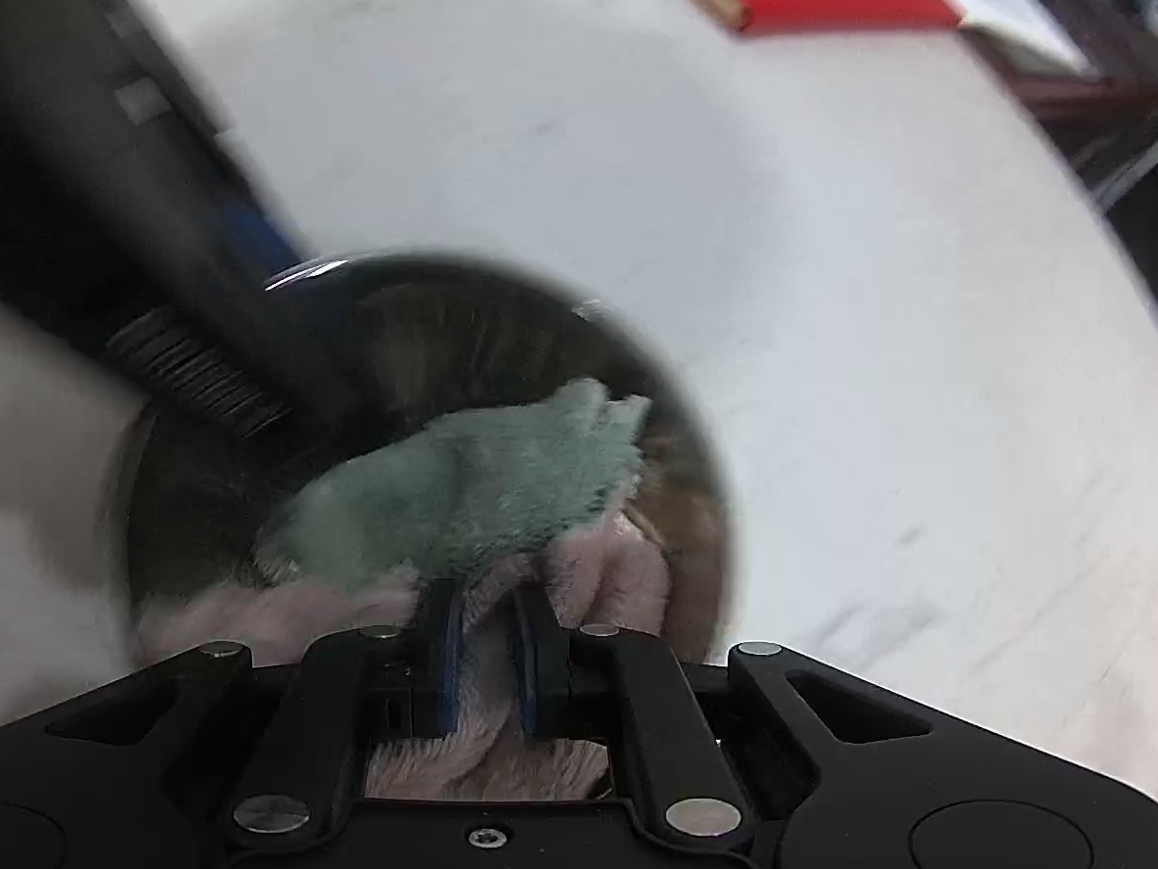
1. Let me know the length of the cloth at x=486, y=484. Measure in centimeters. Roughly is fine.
8 cm
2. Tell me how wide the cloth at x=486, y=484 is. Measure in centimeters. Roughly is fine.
3 cm
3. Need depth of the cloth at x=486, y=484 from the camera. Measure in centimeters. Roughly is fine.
14 cm
